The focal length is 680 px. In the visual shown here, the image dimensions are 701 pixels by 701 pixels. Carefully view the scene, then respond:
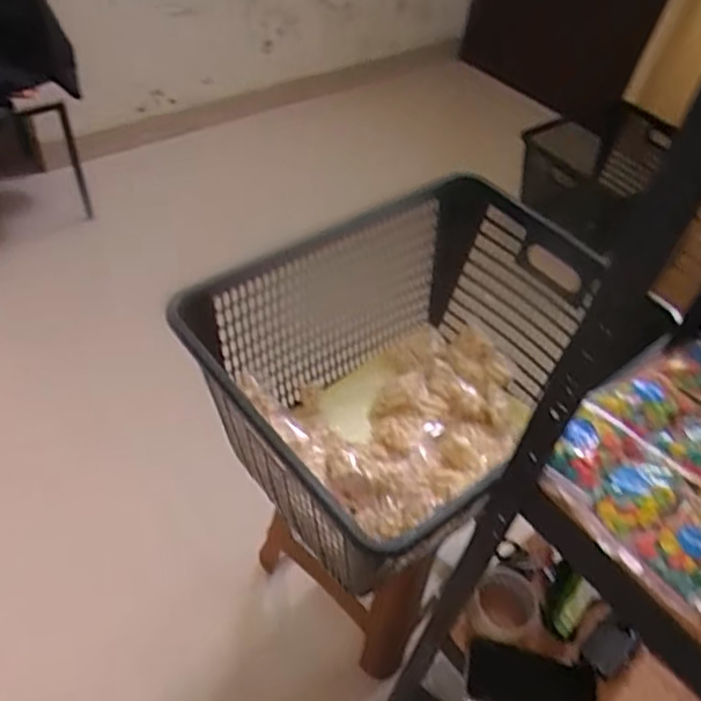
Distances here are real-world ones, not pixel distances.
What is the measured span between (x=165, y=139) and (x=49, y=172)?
1.212 feet

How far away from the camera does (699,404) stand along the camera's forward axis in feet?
2.167

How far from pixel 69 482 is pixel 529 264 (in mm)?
1558

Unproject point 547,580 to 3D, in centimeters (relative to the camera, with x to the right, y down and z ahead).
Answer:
(26.8, 31.2, 92.1)

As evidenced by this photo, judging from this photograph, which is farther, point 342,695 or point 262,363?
point 342,695

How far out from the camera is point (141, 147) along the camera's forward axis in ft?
7.137

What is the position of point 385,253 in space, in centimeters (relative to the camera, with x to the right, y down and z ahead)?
(5.3, -14.4, 101.1)

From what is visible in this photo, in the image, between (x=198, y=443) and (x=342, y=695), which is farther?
(x=198, y=443)

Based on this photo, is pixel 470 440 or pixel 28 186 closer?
pixel 470 440

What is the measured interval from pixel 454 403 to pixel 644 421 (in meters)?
0.400

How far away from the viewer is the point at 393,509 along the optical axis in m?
0.920

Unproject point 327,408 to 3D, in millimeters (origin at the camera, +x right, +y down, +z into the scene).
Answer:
(-36, 94, 1095)

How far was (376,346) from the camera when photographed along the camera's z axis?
3.650 feet

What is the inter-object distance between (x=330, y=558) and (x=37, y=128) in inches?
58.52

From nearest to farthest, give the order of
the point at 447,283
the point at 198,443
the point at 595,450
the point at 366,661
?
1. the point at 595,450
2. the point at 447,283
3. the point at 366,661
4. the point at 198,443

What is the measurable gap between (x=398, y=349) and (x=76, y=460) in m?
1.302

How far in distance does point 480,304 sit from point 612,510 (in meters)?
0.565

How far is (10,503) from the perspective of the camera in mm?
1968

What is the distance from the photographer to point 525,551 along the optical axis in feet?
3.075

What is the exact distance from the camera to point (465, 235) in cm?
105.3

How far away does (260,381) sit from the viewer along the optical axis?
3.235 feet

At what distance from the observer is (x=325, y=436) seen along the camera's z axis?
3.233 feet

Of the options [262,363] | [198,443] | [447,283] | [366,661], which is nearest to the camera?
[262,363]
